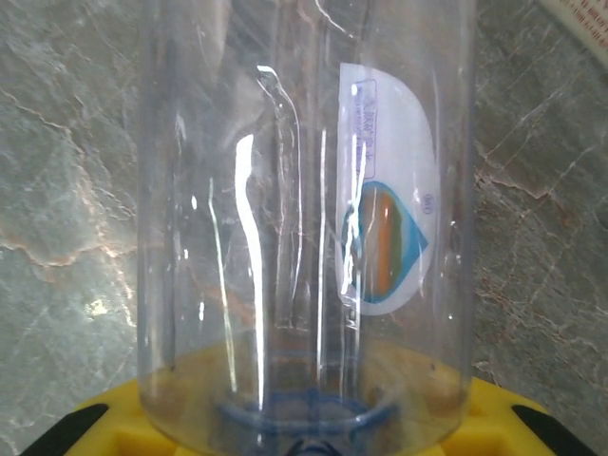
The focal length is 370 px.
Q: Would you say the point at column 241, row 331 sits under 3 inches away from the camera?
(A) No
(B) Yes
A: (A) No
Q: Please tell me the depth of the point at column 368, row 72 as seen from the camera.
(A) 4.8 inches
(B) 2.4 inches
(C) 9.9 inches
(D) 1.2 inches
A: (A) 4.8 inches
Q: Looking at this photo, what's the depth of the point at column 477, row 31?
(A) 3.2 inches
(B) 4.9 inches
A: (B) 4.9 inches
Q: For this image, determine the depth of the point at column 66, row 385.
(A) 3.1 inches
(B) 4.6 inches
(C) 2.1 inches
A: (B) 4.6 inches
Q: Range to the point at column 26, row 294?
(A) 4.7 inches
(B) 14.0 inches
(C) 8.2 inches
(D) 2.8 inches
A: (A) 4.7 inches
